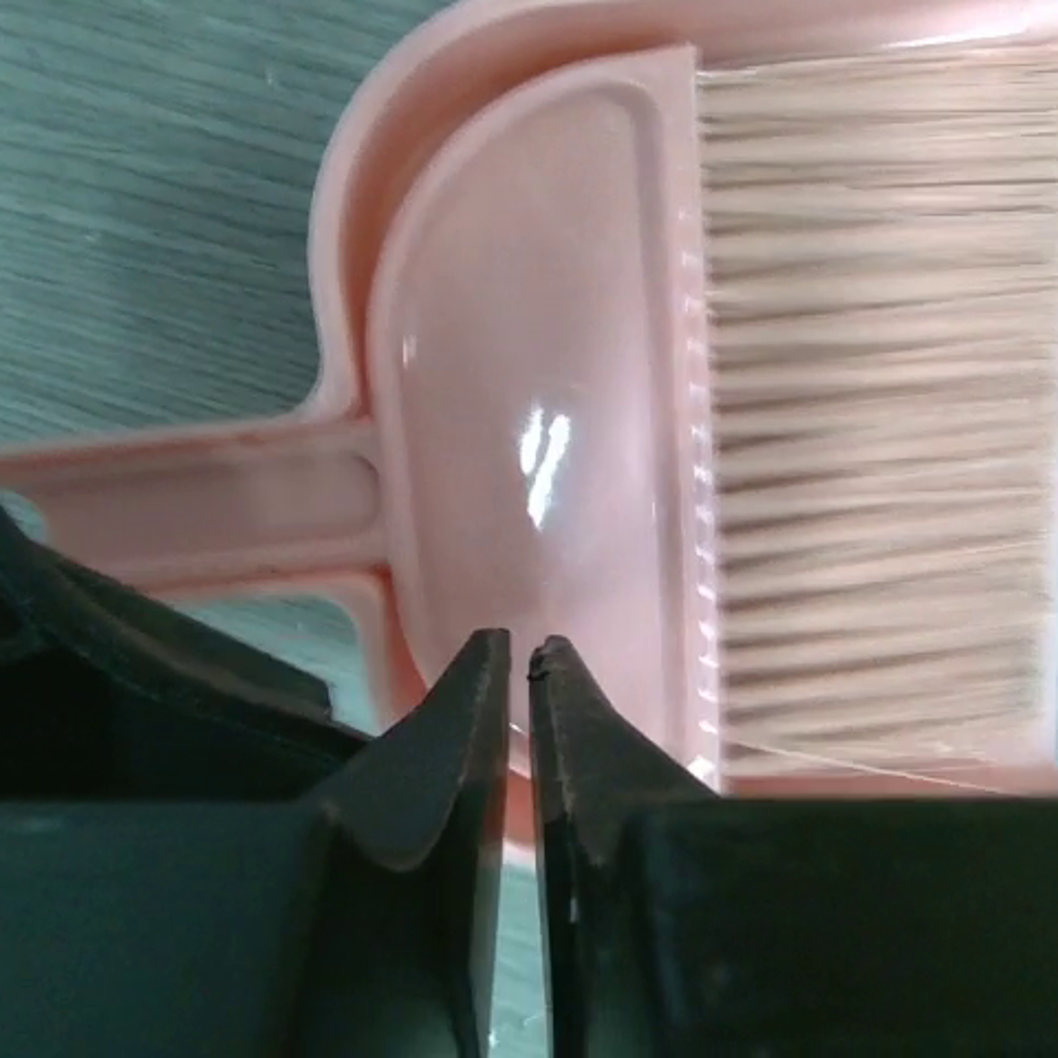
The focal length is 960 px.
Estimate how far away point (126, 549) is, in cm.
13.7
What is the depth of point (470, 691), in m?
0.12
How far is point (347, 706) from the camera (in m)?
0.19
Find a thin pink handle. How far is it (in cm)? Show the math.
Location: (203, 512)
Edges: (48, 525), (380, 495)
Apparent size = √((380 − 48)² + (525 − 495)²) = 333 px
Physical size ≈ 4.6 cm
Depth = focal length × physical size ÷ apparent size = 960 × 4.6 ÷ 333 = 13.3 cm
